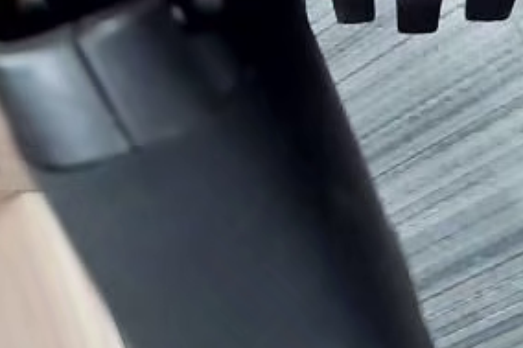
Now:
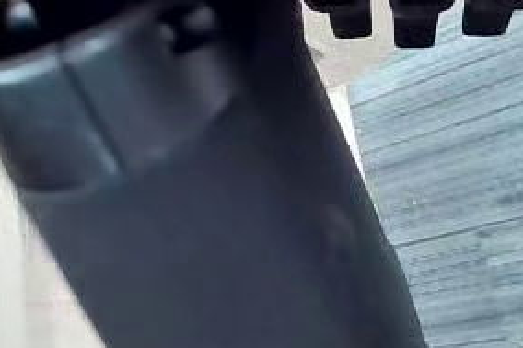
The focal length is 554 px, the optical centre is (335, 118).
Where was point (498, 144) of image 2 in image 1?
hidden
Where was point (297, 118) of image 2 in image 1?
on the gripper
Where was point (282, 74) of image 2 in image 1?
on the gripper
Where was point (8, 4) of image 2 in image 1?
on the gripper
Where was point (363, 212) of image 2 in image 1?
on the gripper
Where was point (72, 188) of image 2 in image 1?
on the gripper
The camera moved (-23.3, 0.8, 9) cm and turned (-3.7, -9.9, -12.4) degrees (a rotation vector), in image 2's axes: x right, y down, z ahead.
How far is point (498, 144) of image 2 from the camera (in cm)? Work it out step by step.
In image 1: hidden, so can't triangulate
Estimated depth: about 60.2 cm
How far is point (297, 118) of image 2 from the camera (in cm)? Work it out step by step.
In image 1: it moves with the camera, so can't triangulate
Estimated depth: about 5.8 cm
